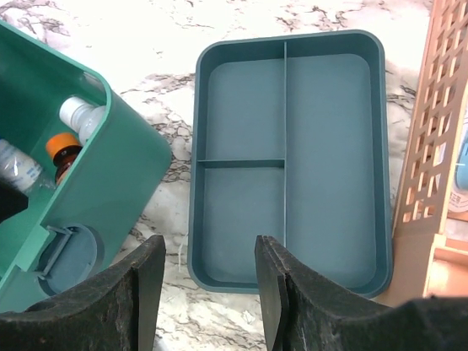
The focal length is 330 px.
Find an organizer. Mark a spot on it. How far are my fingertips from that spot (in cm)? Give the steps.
Where the fingertips would meet: at (209, 241), depth ≈ 14.9 cm
Organizer: at (289, 154), depth ≈ 29.2 cm
Ahead = object depth - fingertip depth = 29.2 - 14.9 = 14.3 cm
Right of the fingertips ≈ 6.4 cm
Down from the fingertips ≈ -5.9 cm
Straight-line distance = √(ahead² + right² + down²) = √(14.3² + 6.4² + (-5.9)²) = 16.7 cm
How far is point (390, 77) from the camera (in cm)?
28.7
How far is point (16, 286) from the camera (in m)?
0.197
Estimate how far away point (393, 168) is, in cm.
27.6
